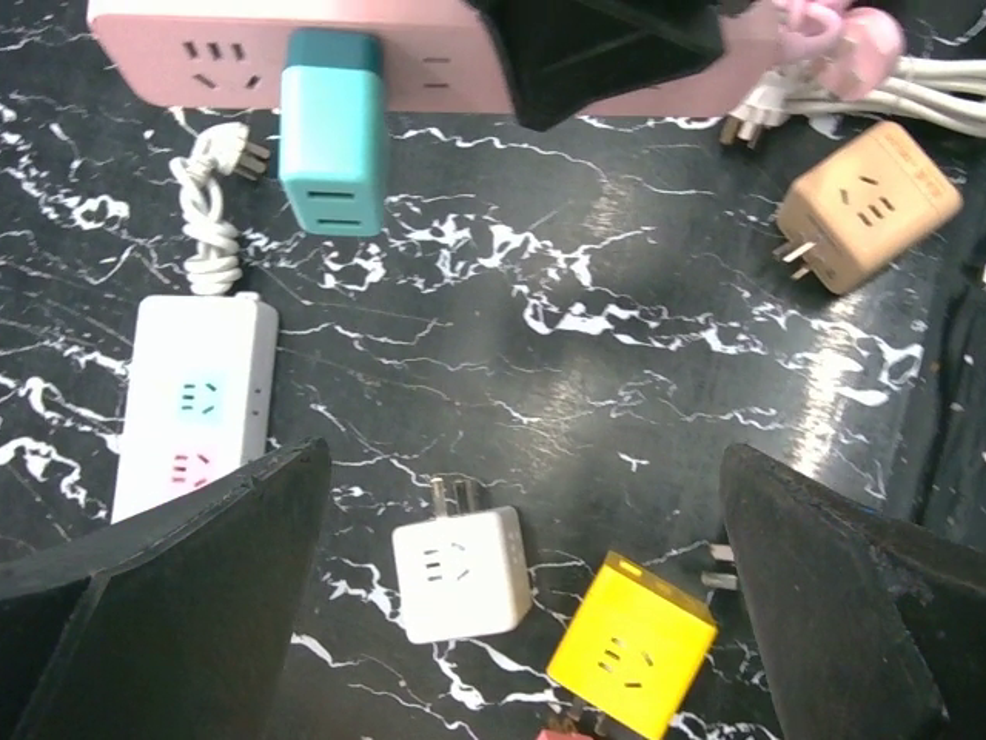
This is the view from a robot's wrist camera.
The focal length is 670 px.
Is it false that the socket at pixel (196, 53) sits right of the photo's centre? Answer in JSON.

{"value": "yes"}

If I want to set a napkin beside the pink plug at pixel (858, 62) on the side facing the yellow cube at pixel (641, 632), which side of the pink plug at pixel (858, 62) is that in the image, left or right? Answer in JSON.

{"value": "left"}

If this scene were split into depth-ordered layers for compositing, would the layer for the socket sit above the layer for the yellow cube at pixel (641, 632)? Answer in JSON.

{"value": "yes"}

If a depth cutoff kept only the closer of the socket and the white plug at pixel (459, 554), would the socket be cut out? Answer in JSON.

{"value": "no"}

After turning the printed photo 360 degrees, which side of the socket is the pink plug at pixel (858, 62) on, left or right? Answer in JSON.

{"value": "right"}

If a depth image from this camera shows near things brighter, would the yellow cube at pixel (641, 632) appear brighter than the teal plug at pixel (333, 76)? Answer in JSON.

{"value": "no"}

